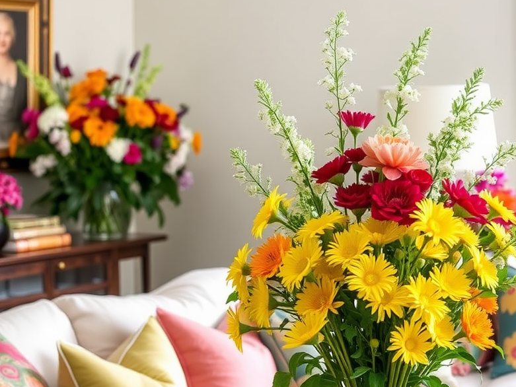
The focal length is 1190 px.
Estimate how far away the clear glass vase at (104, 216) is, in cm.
531.6
